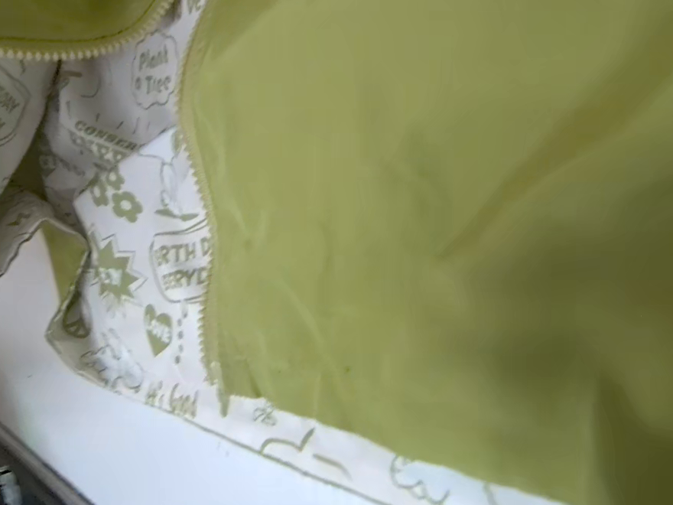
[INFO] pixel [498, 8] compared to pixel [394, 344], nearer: pixel [498, 8]
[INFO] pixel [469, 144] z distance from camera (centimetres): 13.7
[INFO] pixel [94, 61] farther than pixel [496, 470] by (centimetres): 16.1
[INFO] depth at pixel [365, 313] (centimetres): 16.9
